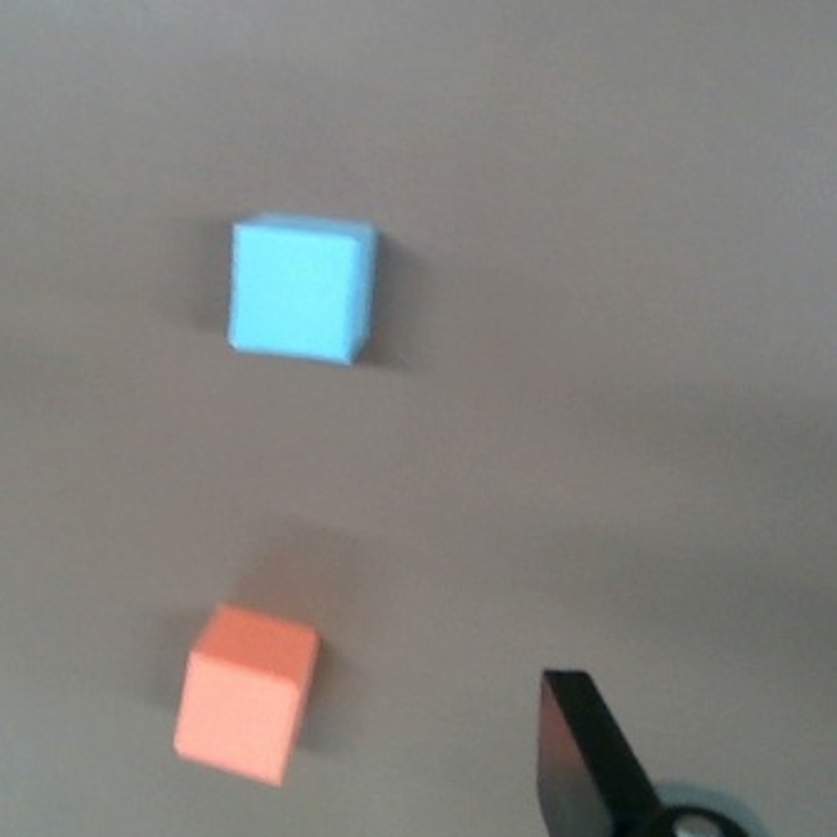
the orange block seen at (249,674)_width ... 66 mm
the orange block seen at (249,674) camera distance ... 517 mm
